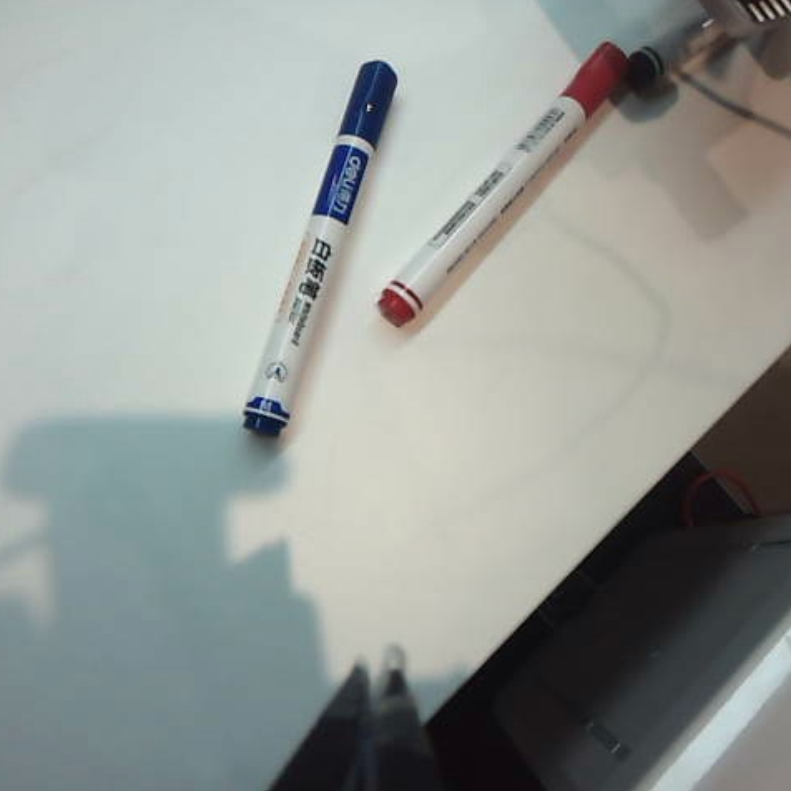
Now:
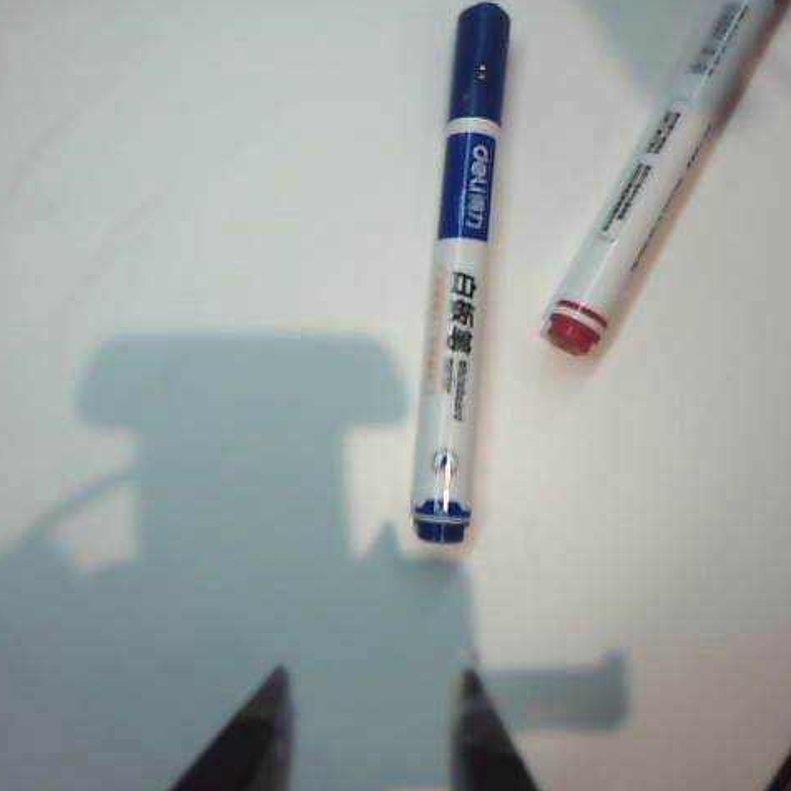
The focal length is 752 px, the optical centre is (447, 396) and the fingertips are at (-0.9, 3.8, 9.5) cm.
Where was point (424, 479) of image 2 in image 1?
[260, 383]
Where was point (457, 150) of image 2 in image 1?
[340, 156]
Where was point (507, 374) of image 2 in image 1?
[343, 327]
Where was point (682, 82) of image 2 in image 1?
[511, 153]
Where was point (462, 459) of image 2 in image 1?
[291, 373]
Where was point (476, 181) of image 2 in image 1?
[347, 181]
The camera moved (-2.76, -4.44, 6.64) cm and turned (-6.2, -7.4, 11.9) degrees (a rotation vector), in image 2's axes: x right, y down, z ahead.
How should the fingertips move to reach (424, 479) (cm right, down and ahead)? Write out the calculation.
Match in image 1: (260, 383)
Lens distortion: small
Corrected for the turn = (260, 383) rotated by (6.2, 7.4, -11.9) degrees = (352, 331)
Disparity in y = 331 - 479 = -148 px
Pixels from centre = 331 - 396 = -65 px
Depth = (focal length × move down - pixels from centre × move ahead) / disparity = (752 × (-4.44) - (-65) × 6.64) / (-148) = (-3338.88 - (-431.6)) / (-148) = -2907.28 / (-148) = 19.6 cm
Right of the camera = (x - centre x) × depth / focal length = (424 - 447) × 19.6 / 752 = -0.6 cm
Down from the camera = (y - centre y) × depth / focal length = (479 - 396) × 19.6 / 752 = 2.2 cm
Offset = (right, down, depth) - fingertips = (-0.6, 2.2, 19.6) - (-0.9, 3.8, 9.5) = (0.3, -1.6, 10.1) cm
Is that point where the fingertips would close? no
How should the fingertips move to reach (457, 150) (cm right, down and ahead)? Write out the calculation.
Match in image 1: (340, 156)
Lens distortion: small
Corrected for the turn = (340, 156) rotated by (6.2, 7.4, -11.9) degrees = (378, 86)
Disparity in x = 378 - 457 = -79 px
Pixels from centre = 378 - 447 = -69 px
Depth = (focal length × move right - pixels from centre × move ahead) / disparity = (752 × (-2.76) - (-69) × 6.64) / (-79) = (-2075.52 - (-458.16)) / (-79) = -1617.36 / (-79) = 20.5 cm
Right of the camera = (x - centre x) × depth / focal length = (457 - 447) × 20.5 / 752 = 0.3 cm
Down from the camera = (y - centre y) × depth / focal length = (150 - 396) × 20.5 / 752 = -6.7 cm
Offset = (right, down, depth) - fingertips = (0.3, -6.7, 20.5) - (-0.9, 3.8, 9.5) = (1.2, -10.5, 11.0) cm
Is that point where the fingertips would close? no
